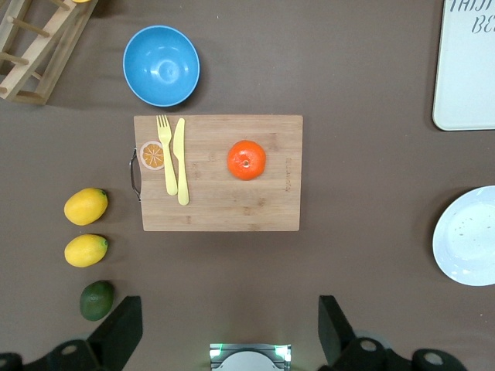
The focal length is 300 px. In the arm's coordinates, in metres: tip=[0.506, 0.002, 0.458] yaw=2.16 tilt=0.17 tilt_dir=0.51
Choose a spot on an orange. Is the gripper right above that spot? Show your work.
Orange: at (246, 158)
Going straight down, the gripper lands at: (247, 167)
Gap right in the image ≈ -0.001 m
Gap up in the image ≈ 0.018 m
Image right, in the arm's axes = (cos(yaw), sin(yaw)) = (cos(2.16), sin(2.16)) = (-0.556, 0.831)
Image up, in the arm's axes = (-sin(yaw), cos(yaw)) = (-0.831, -0.556)
Move = gap right × image right + gap up × image up = -0.001 × (-0.556, 0.831) + 0.018 × (-0.831, -0.556) = (-0.014, -0.011) m
Goal = tip + move = (0.506, 0.002) + (-0.014, -0.011) = (0.492, -0.009) m
Distance to move = √((-0.014)² + (-0.011)²) = 0.018 m
Lined up (within 0.02 m)? 0.018 < 0.02, so yes
